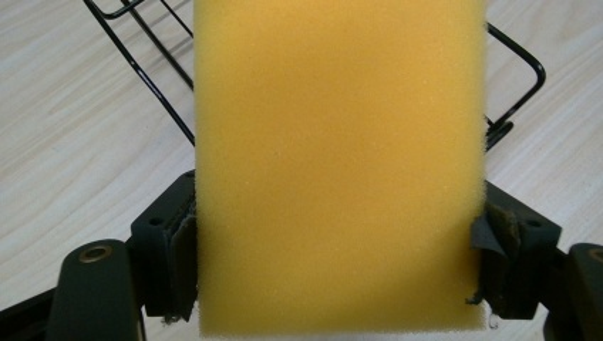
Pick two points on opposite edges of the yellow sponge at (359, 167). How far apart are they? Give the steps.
Actual size ≈ 7.0 cm
Endpoints: (197, 168), (484, 167)
Apparent size = √((484 - 197)² + (168 - 167)²) = 287 px
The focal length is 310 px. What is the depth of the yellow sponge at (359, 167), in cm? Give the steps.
Distance = focal length · actual size / apparent size = 310 · 7.0 / 287 = 7.6 cm
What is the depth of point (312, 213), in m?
0.07
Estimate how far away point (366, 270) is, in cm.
7.3
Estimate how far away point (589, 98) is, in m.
0.19
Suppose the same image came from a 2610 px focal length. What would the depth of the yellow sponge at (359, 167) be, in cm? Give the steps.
Distance = focal length · actual size / apparent size = 2610 · 7.0 / 287 = 63.7 cm
